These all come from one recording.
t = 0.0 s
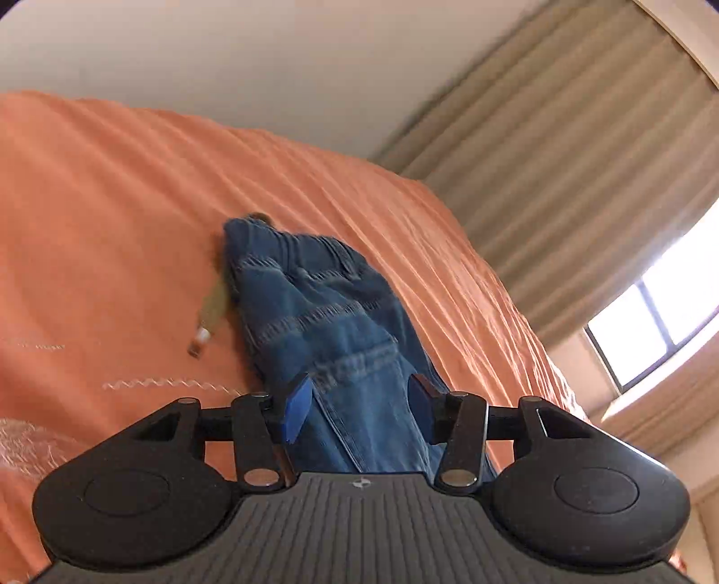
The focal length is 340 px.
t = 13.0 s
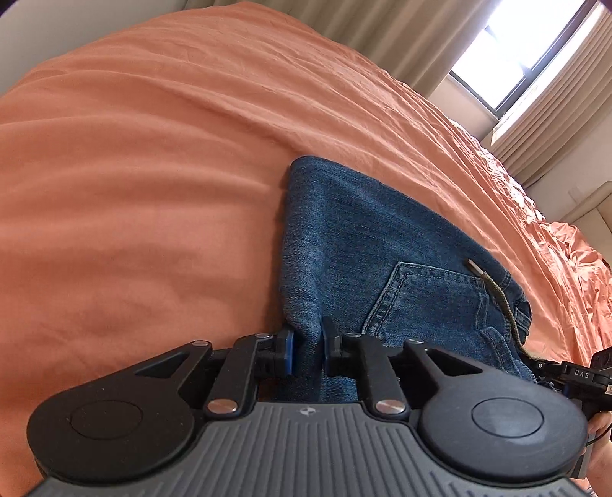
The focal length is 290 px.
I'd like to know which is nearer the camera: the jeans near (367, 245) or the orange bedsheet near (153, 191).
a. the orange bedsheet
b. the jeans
a. the orange bedsheet
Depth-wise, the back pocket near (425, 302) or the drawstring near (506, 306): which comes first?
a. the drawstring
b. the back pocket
b. the back pocket
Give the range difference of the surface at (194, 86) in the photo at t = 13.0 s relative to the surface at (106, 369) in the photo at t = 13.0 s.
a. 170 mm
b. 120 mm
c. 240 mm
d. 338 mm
b. 120 mm
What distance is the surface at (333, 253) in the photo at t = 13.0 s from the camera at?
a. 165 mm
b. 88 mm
a. 165 mm
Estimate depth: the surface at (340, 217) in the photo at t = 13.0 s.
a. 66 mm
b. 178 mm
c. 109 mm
b. 178 mm
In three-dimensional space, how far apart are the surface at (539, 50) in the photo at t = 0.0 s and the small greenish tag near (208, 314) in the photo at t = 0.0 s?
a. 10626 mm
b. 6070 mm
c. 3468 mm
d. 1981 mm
d. 1981 mm
